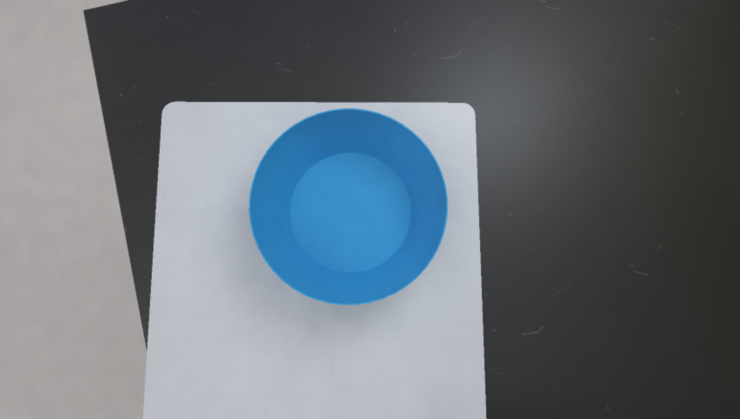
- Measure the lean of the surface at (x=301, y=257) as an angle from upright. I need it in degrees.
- 29 degrees
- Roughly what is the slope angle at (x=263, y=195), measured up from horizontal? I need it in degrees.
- 66 degrees
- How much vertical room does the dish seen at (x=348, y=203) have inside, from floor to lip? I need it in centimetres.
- 4.3 cm
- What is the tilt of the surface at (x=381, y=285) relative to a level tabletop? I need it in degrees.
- 65 degrees
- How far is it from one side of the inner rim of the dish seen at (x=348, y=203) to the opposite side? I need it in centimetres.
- 13.7 cm
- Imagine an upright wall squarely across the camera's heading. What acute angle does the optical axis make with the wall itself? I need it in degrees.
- 8 degrees
